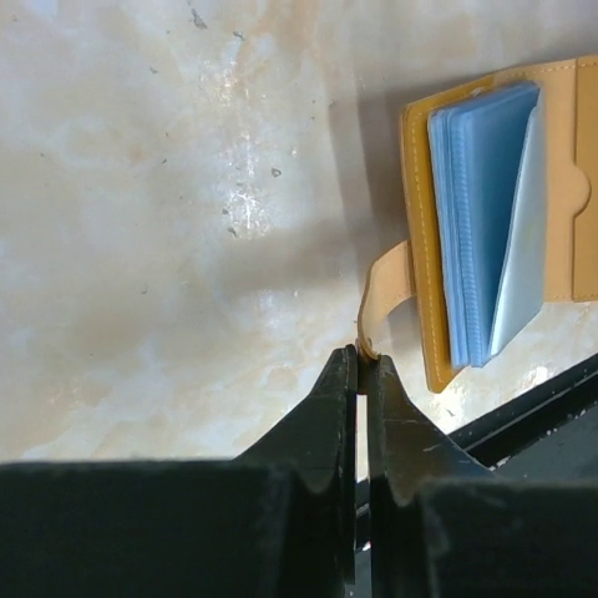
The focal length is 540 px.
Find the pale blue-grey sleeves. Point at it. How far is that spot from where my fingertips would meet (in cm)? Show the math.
Where the fingertips would meet: at (361, 369), depth ≈ 14.9 cm
Pale blue-grey sleeves: at (479, 224), depth ≈ 17.4 cm
Forward = object depth - fingertip depth = 17.4 - 14.9 = 2.5 cm
Right of the fingertips ≈ 3.8 cm
Down from the fingertips ≈ -4.3 cm
Distance = sqrt(forward^2 + right^2 + down^2) = sqrt(2.5^2 + 3.8^2 + (-4.3)^2) = 6.3 cm
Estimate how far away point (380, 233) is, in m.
0.20
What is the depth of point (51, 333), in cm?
14.4
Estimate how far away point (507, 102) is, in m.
0.18
